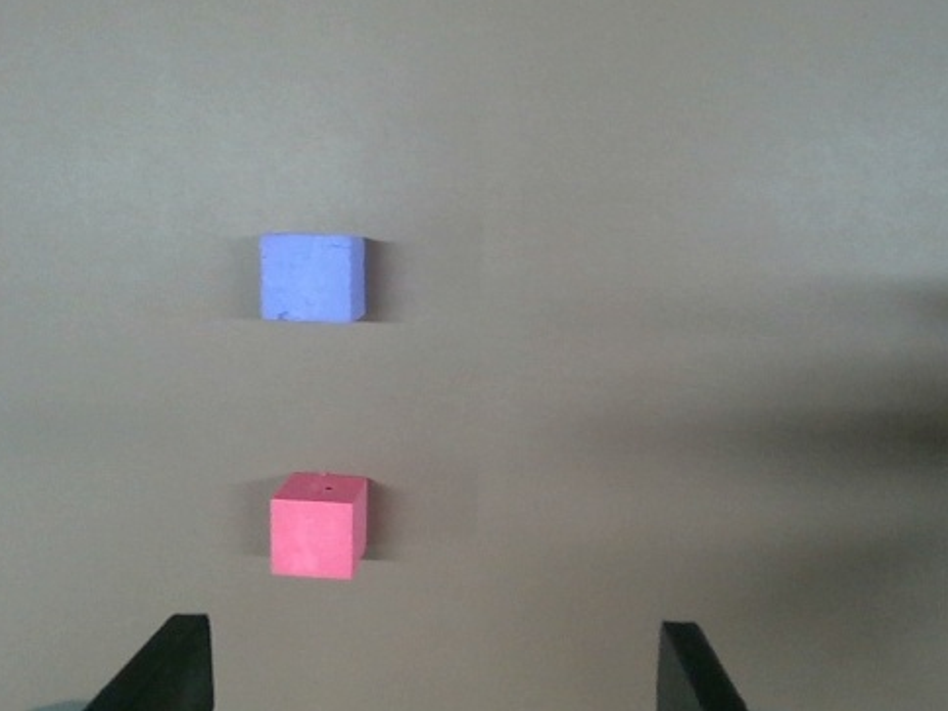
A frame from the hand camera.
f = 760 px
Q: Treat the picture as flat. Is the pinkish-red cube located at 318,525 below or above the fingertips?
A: In the picture, the pinkish-red cube located at 318,525 is above the fingertips.
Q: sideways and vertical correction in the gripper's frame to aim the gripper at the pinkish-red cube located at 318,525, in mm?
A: The gripper should go 110 mm to the left and 79 mm down.
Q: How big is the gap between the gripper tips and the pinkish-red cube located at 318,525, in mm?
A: Something like 403 mm.
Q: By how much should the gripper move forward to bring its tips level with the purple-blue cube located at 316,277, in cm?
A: 35.9 cm in the pointing direction.
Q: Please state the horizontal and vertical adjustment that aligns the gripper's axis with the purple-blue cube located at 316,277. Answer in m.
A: The sideways and vertical offset from the gripper's axis to the purple-blue cube located at 316,277 is 0.104 m to the left and 0.098 m up.
